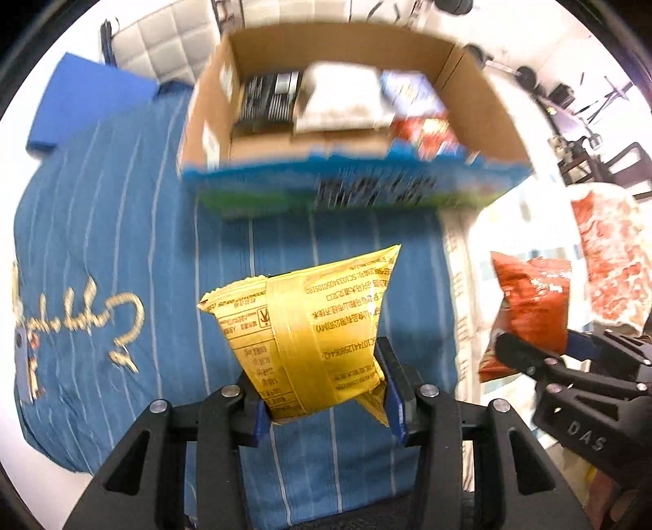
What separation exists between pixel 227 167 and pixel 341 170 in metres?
0.085

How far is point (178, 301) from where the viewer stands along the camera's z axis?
0.234 meters

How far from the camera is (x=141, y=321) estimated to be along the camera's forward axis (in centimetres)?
22.5

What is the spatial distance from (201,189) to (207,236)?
0.079 metres

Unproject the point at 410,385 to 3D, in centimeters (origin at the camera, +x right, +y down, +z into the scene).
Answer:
(2.9, 3.9, 7.8)

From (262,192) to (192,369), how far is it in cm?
19.6

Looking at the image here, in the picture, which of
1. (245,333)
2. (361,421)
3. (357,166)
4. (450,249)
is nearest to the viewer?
(245,333)

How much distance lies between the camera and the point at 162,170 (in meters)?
0.253

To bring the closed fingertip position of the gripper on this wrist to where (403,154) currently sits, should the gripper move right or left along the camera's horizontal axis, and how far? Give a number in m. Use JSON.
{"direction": "right", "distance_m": 0.054}

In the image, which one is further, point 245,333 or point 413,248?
point 413,248

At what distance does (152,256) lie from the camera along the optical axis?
237 mm

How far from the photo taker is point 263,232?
0.820ft

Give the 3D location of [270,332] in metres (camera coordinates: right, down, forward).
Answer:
(-0.018, 0.018, 0.075)

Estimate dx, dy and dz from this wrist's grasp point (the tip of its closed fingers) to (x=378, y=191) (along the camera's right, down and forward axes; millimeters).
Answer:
(46, -112, 87)

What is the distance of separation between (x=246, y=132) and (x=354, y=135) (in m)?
0.135

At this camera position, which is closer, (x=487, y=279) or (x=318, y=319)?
(x=318, y=319)

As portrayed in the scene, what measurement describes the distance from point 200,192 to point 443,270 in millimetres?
255

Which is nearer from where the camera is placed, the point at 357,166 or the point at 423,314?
the point at 357,166

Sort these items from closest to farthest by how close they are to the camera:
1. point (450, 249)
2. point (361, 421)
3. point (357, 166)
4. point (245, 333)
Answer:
point (245, 333)
point (357, 166)
point (361, 421)
point (450, 249)

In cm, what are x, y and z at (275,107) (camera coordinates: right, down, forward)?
(-6.6, -20.5, 25.0)

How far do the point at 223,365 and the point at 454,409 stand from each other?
22.8 cm

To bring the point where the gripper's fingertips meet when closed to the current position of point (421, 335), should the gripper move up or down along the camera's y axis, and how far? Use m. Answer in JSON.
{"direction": "down", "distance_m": 0.029}

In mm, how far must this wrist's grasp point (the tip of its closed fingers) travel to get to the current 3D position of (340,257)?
133

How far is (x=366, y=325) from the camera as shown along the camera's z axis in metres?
0.079

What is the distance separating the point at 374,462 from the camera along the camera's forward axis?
0.223m

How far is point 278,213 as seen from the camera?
9.83 inches

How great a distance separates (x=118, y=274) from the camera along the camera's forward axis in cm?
22.9
